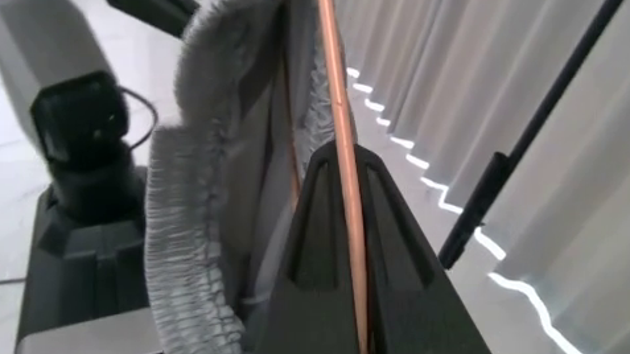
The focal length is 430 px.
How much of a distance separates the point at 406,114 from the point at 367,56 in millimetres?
556

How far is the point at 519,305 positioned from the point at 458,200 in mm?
472

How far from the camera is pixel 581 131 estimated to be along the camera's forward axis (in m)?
1.262

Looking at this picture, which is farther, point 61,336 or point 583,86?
point 583,86

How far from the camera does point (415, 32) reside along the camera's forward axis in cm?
199.6

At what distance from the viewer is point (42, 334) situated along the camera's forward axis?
1.233 ft

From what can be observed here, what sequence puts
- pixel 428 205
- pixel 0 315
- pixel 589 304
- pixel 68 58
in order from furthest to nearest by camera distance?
pixel 428 205 → pixel 589 304 → pixel 0 315 → pixel 68 58

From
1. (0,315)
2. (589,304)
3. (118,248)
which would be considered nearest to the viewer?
(118,248)

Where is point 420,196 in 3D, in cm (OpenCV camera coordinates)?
(45.2, 8.1, 182.9)

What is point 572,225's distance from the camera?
1334 mm

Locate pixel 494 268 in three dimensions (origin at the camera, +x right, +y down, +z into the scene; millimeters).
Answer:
(651, 332, 1552)

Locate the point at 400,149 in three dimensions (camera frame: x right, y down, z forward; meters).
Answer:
(0.417, -0.132, 2.073)

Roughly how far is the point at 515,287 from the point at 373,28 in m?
1.526

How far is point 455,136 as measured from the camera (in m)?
1.760

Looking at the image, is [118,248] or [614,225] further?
[614,225]

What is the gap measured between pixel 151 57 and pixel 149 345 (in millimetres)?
1986

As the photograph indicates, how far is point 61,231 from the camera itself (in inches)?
17.74

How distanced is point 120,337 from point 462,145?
1.590 metres

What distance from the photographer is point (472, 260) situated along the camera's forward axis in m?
1.589

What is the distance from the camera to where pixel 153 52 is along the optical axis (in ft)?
6.986

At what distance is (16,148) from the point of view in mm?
1508

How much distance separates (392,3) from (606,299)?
160.5cm

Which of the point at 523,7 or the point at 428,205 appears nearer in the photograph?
the point at 523,7
